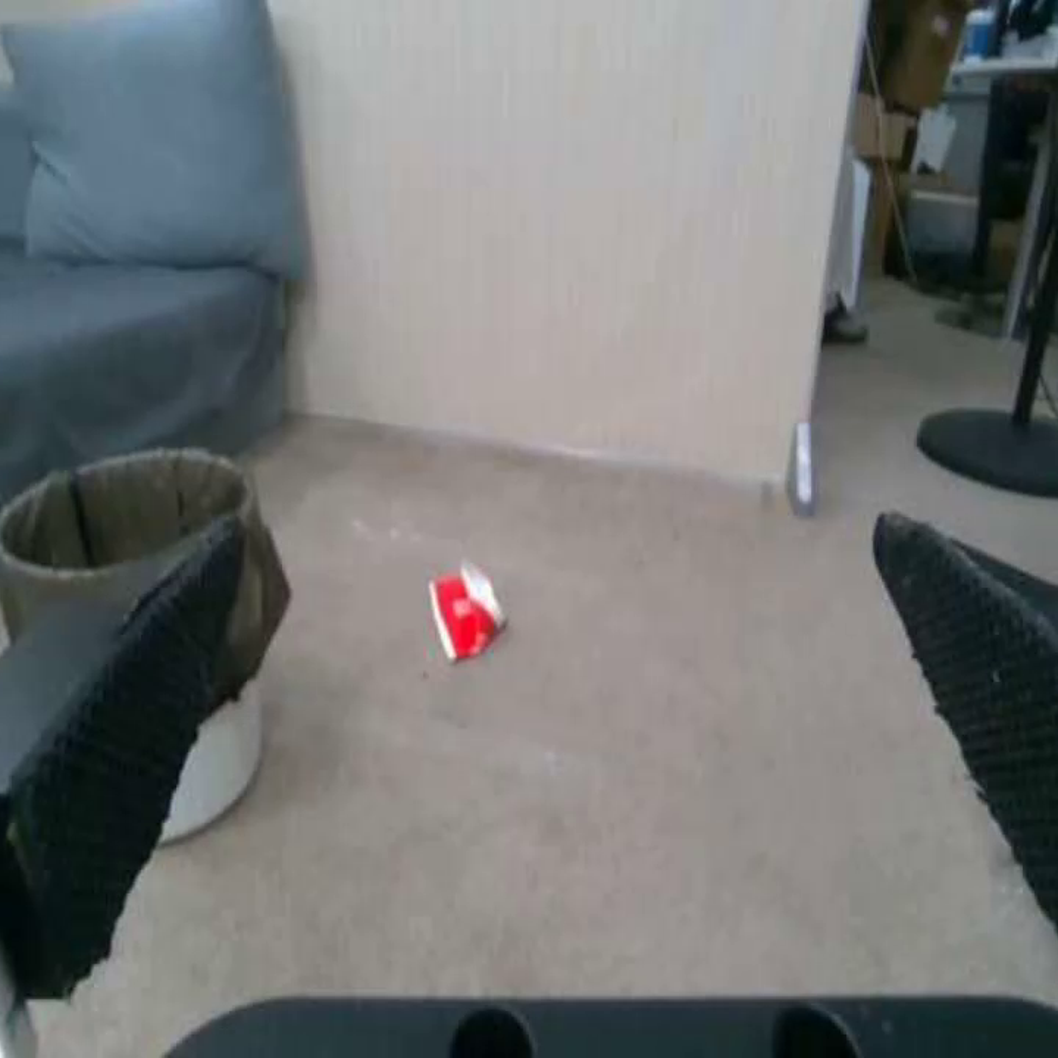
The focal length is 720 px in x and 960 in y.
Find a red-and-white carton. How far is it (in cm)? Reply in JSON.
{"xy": [465, 613], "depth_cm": 110.0}
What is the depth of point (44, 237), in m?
1.669
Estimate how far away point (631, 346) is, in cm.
159.1
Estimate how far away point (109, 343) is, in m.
1.249
